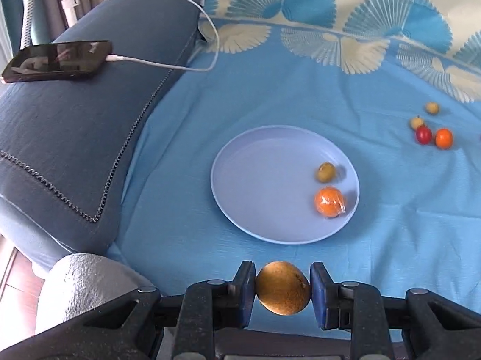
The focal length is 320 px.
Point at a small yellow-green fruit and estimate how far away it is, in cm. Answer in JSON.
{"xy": [282, 289], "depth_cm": 13.1}
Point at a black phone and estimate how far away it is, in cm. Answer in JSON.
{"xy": [65, 60], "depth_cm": 30.3}
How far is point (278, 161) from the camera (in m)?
0.45
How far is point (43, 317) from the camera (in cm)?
22.2
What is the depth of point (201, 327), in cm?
7.3
